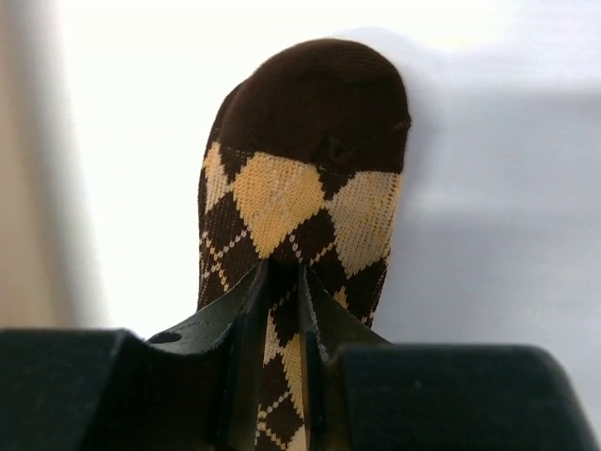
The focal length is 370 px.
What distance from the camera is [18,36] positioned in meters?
0.14

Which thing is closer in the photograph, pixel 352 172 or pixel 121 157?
pixel 352 172

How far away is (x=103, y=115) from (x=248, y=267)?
86mm

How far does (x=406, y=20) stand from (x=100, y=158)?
13.0 cm

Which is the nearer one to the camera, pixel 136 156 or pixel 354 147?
pixel 354 147

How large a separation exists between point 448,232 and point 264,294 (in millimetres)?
73

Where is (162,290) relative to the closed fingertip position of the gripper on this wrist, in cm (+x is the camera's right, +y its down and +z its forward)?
(-5.5, 1.1, 1.5)

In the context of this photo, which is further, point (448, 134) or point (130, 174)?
point (130, 174)

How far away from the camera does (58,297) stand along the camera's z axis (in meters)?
0.17

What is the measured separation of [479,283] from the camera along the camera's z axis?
14.2 centimetres

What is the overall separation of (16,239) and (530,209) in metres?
0.20

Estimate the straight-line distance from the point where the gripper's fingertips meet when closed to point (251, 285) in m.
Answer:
0.04

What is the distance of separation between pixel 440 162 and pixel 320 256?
0.06m

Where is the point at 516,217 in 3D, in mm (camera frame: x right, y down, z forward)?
(80, -4, 134)

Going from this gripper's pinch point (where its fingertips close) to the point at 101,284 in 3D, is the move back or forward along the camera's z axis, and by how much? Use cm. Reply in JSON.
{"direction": "forward", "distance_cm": 2.0}

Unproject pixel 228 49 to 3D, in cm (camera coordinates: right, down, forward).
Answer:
(-2.6, -6.5, 13.4)

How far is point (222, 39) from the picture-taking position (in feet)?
0.44

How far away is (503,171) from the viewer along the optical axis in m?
0.13

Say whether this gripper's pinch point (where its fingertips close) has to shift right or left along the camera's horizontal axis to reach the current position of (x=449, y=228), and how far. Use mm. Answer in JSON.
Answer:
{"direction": "right", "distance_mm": 63}

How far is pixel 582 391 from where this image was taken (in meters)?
0.03

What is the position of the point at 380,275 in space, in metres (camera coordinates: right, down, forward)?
(0.031, 0.018, 0.139)

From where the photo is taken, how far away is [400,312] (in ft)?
0.49

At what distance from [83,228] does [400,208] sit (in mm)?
137

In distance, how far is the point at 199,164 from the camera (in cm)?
14.7

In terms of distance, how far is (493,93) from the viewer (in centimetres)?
12.4
